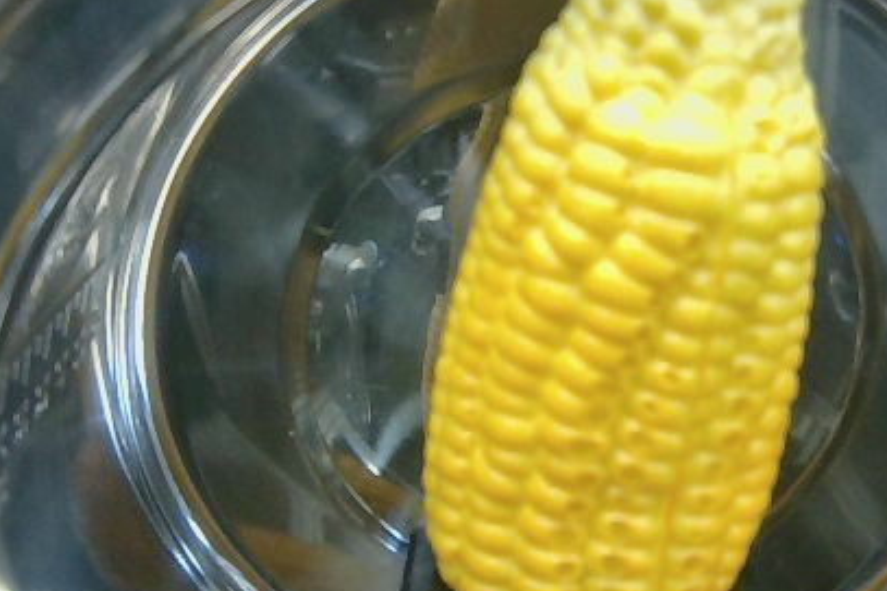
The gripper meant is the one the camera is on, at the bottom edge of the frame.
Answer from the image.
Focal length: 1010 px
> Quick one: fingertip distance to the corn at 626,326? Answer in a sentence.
The corn at 626,326 lies roughly 2.8 in from the fingertips.
